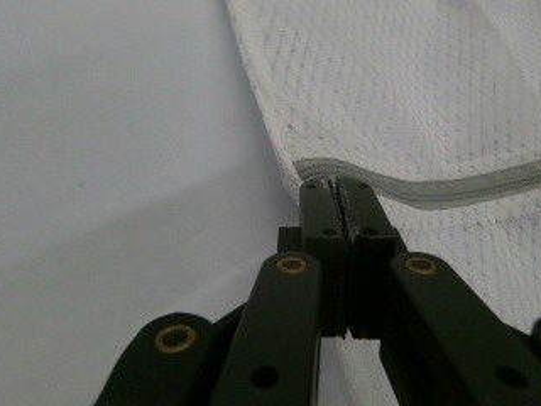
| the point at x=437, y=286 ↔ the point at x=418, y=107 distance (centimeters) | 13.3 |
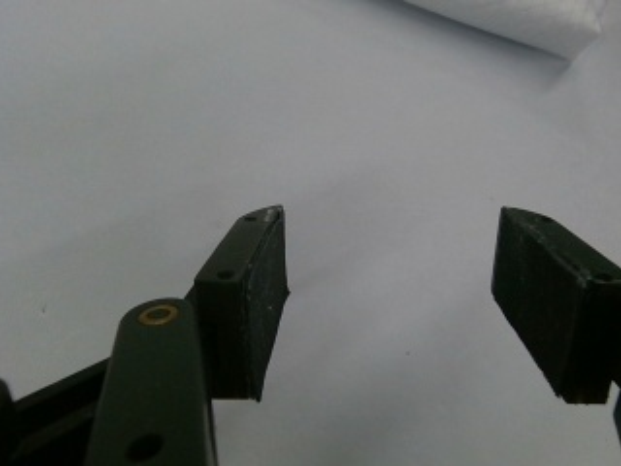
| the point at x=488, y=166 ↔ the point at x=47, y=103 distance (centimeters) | 17.2 |
